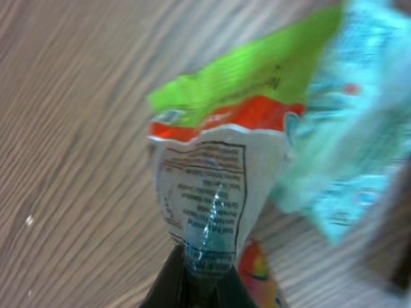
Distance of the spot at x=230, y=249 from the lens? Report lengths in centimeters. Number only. 7.8
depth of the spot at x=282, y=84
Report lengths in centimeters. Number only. 17.0
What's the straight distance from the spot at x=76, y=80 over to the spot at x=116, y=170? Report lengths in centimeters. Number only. 7.1
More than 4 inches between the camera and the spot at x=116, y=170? yes
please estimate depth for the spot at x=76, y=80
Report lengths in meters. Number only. 0.208
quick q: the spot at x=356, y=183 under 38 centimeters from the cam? yes
